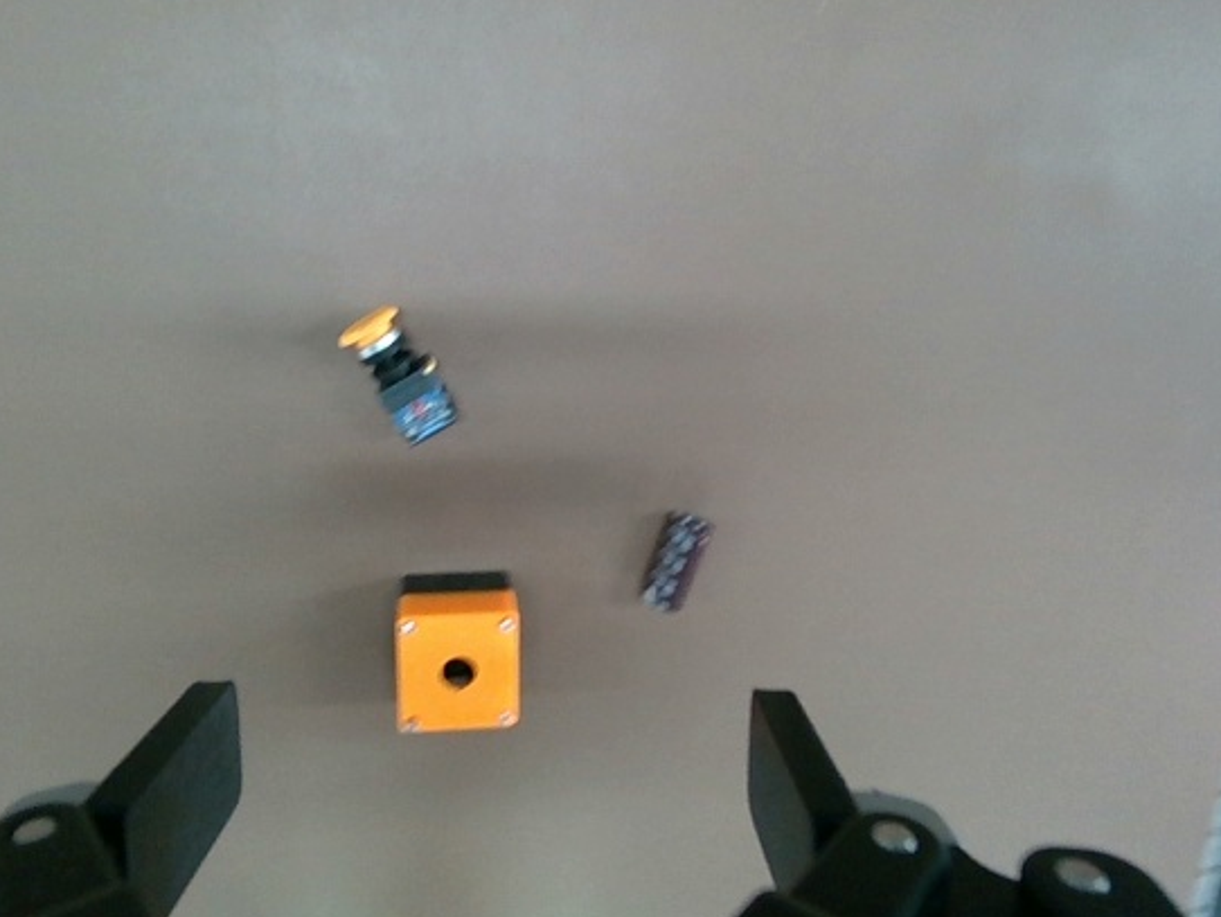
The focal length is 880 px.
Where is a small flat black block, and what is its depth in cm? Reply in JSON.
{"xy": [679, 557], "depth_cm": 57.6}
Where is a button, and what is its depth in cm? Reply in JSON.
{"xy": [397, 370], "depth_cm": 52.4}
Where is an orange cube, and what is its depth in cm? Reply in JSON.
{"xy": [458, 661], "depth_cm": 54.4}
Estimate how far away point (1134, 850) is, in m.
0.718
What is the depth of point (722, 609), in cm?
61.6
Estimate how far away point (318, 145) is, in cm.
51.3
